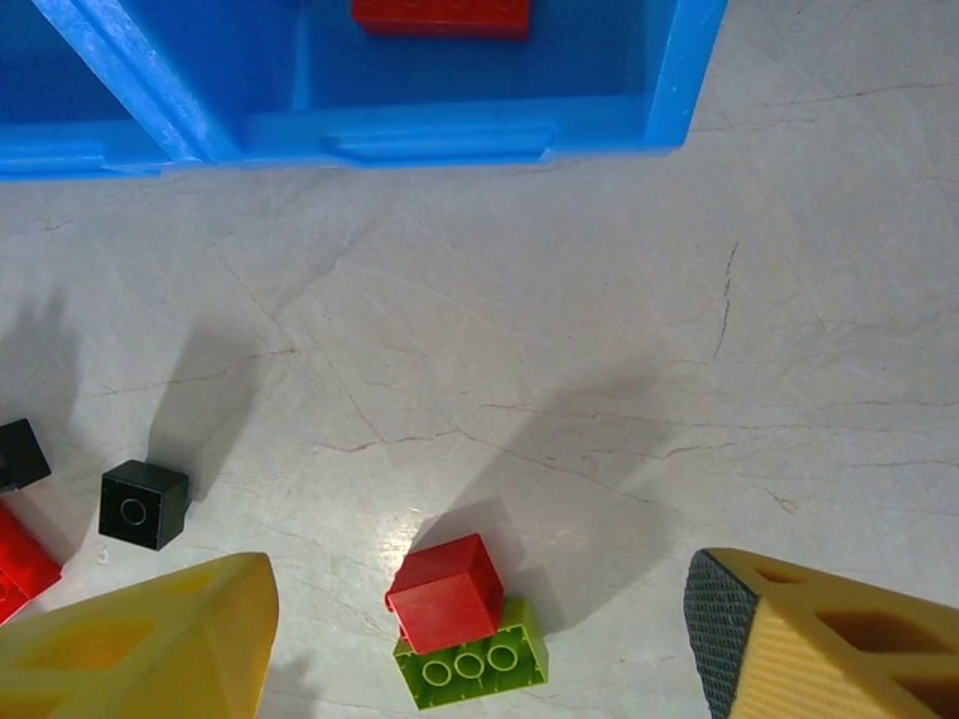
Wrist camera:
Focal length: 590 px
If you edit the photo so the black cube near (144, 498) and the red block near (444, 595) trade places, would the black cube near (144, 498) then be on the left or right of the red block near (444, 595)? right
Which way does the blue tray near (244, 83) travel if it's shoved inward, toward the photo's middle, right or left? right
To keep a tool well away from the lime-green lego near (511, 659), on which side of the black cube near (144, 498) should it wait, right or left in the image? left
